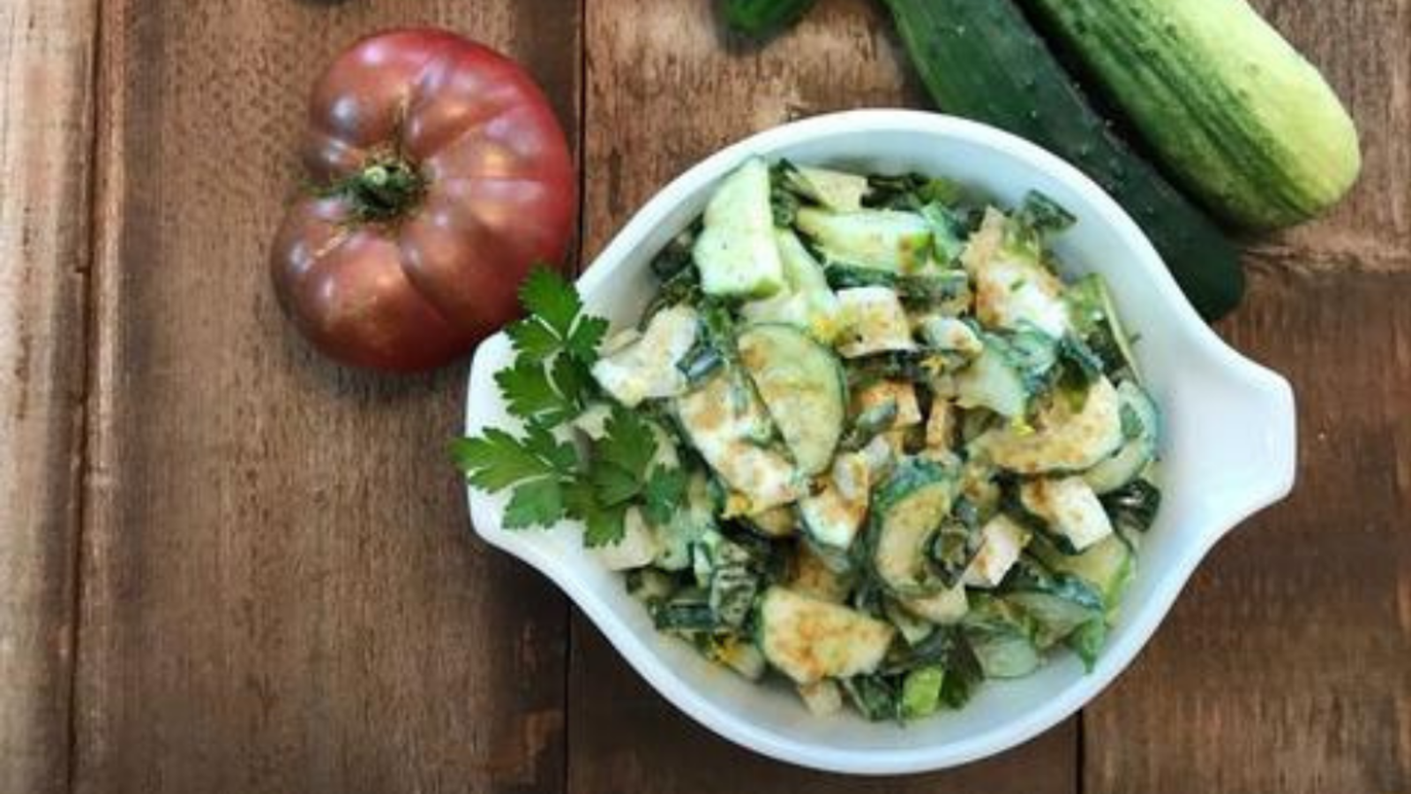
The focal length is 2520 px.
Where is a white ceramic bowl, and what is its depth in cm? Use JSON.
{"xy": [1171, 359], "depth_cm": 72.8}
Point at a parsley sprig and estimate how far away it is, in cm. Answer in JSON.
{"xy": [551, 405], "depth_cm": 70.0}
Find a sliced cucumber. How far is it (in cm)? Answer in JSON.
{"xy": [798, 390], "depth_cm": 67.7}
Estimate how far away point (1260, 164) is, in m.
0.74
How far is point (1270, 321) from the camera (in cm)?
78.3
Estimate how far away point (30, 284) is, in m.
0.79
